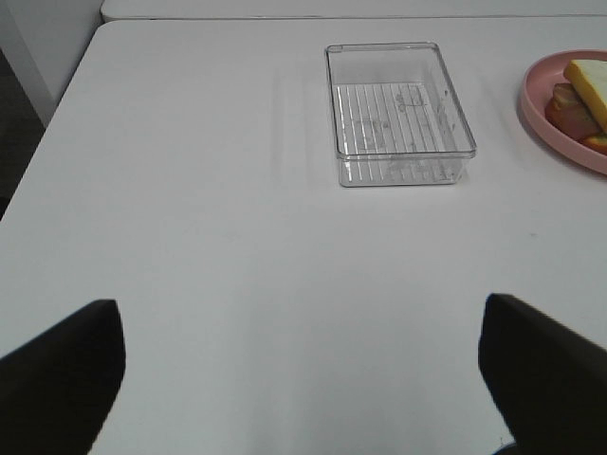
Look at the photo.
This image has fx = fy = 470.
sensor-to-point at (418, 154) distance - 17 in
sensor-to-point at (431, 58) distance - 22 in
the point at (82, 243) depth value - 17 in
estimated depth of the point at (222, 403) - 13 in
